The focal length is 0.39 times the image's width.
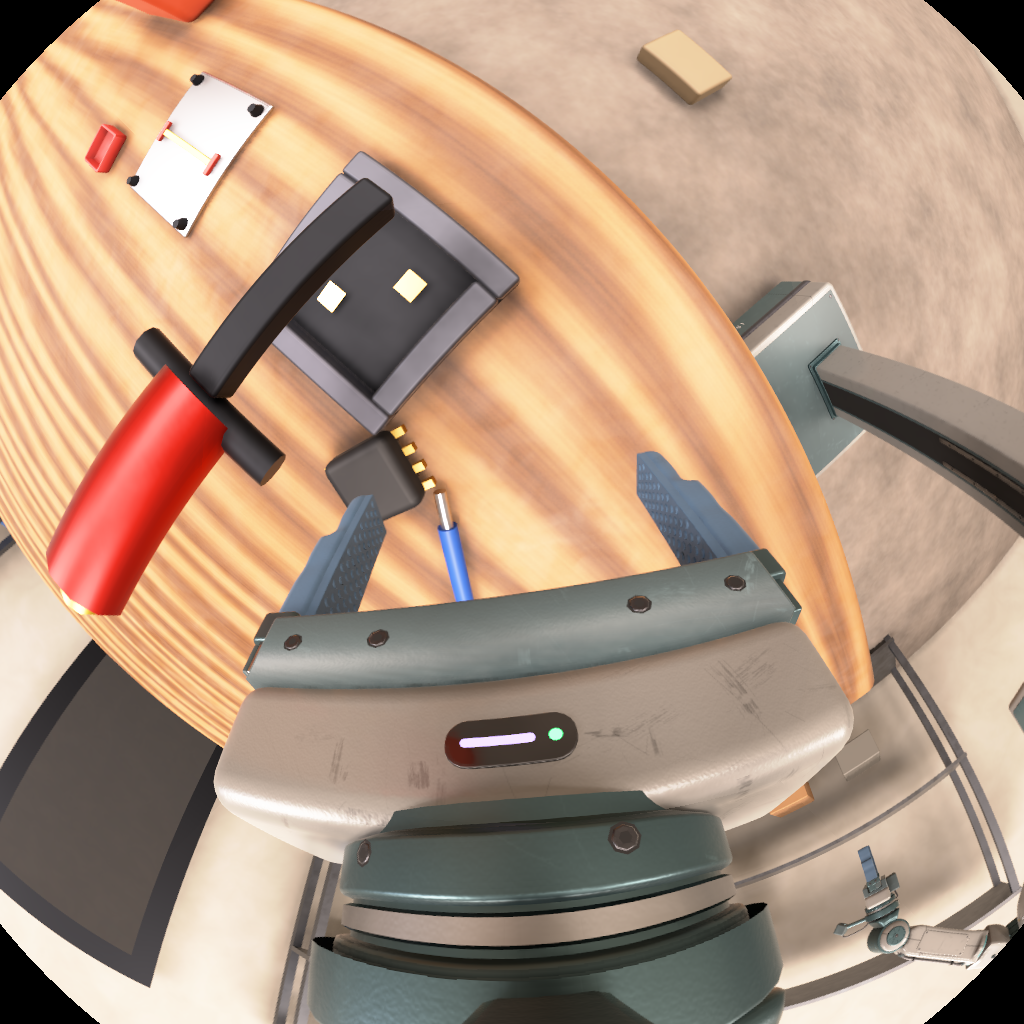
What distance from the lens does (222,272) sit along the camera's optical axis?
0.696ft

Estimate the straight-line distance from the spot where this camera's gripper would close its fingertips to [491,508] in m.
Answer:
0.14

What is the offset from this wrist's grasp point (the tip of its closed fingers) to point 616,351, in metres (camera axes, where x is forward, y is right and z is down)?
(0.079, 0.072, -0.099)

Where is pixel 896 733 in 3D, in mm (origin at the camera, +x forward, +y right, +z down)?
(1483, 2654, 1529)

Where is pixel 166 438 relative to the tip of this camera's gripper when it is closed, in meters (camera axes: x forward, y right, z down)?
(-0.052, -0.133, -0.021)

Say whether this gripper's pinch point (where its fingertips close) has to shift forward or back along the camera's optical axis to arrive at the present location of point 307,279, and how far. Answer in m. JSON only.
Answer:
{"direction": "back", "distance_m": 0.038}

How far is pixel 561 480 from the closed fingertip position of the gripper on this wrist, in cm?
13.3

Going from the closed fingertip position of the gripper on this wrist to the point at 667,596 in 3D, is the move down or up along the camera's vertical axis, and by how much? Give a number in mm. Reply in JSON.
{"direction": "down", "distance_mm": 24}

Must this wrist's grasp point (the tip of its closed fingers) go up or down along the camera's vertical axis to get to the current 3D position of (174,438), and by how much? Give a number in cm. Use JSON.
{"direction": "up", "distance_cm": 2.1}

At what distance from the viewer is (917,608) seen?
4.867 feet

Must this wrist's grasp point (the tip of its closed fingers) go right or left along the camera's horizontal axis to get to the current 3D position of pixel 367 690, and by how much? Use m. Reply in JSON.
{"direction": "left", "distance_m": 0.023}

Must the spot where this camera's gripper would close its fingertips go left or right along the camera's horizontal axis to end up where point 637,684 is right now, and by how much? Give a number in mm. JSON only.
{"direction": "right", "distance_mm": 21}

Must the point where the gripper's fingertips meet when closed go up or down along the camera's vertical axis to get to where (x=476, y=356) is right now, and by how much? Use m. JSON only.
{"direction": "up", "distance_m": 0.096}

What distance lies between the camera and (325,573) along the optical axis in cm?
11.5

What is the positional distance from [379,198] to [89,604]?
0.691 feet

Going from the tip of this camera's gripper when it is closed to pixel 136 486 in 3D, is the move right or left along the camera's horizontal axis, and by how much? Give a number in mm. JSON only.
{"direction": "left", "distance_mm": 145}

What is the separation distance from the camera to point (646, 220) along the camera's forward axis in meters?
0.20

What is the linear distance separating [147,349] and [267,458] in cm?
8.7

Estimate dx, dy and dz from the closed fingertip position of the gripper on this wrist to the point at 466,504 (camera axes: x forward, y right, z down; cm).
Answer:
(14.0, -3.3, 0.2)

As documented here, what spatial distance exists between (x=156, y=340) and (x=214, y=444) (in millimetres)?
65
